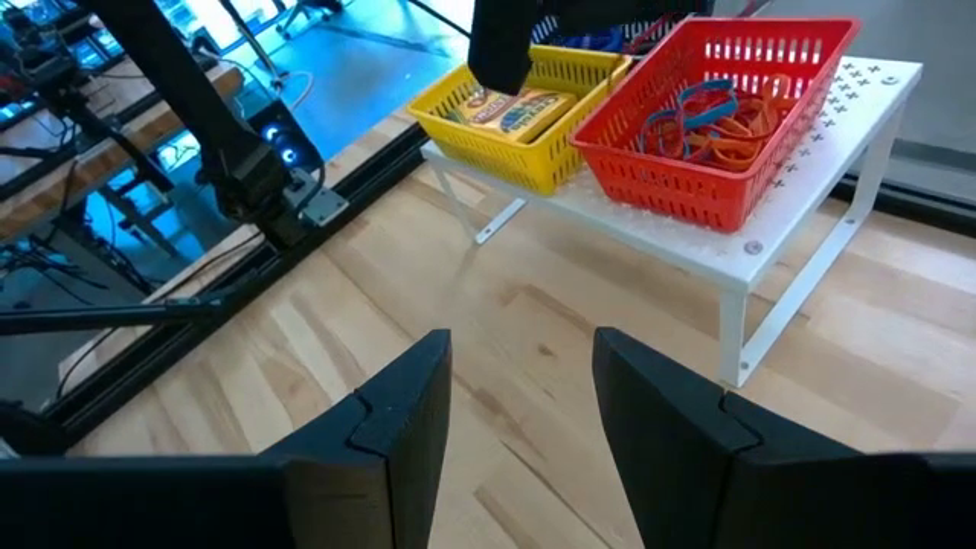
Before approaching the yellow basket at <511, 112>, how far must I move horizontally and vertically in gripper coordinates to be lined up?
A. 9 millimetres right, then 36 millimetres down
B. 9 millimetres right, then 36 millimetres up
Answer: B
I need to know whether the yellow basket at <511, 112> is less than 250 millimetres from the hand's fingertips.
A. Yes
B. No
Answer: B
